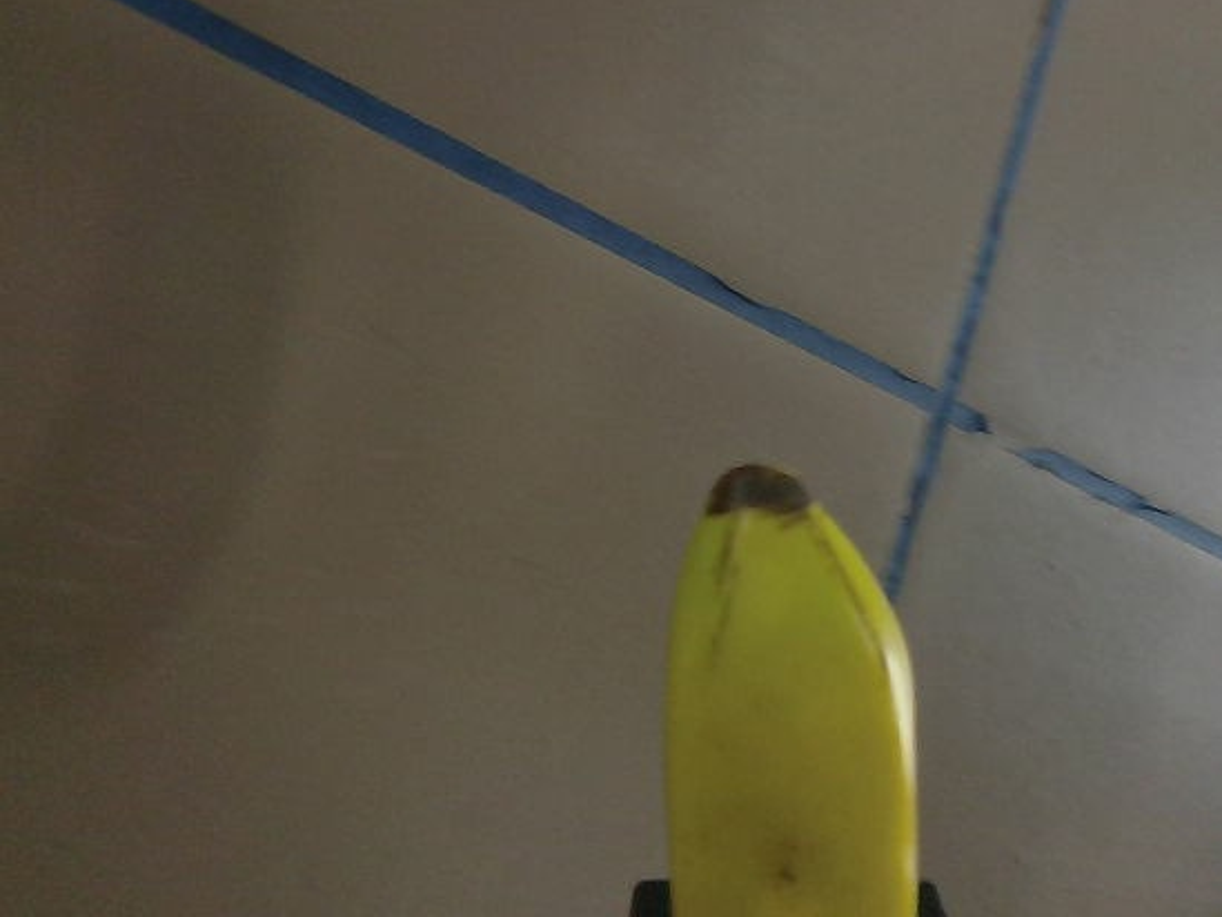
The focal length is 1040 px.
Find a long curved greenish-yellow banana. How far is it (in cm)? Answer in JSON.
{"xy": [789, 662], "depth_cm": 12.6}
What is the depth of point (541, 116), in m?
0.33
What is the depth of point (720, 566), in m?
0.13
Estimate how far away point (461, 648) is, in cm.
32.2
